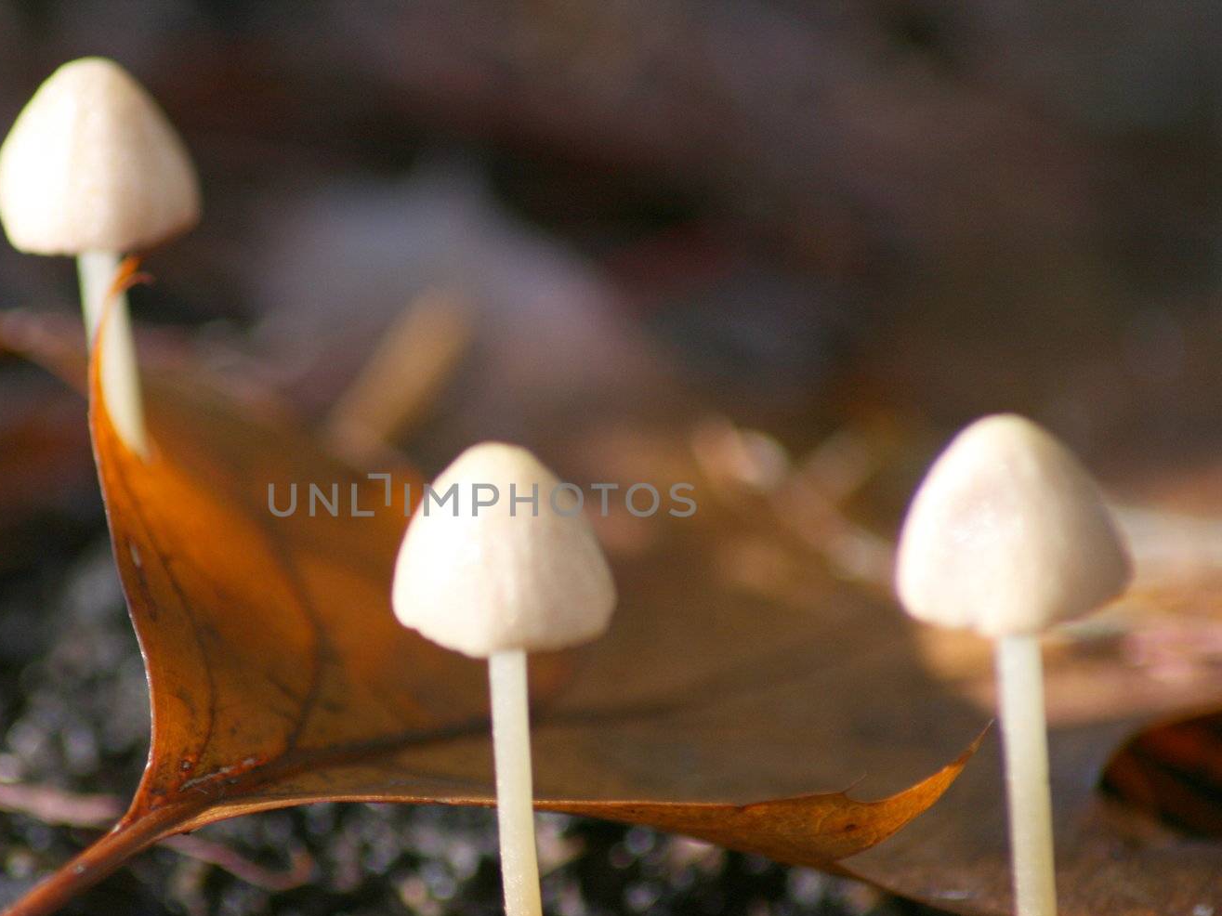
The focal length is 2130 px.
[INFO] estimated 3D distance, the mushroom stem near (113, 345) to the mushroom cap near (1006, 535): 5.0 cm.
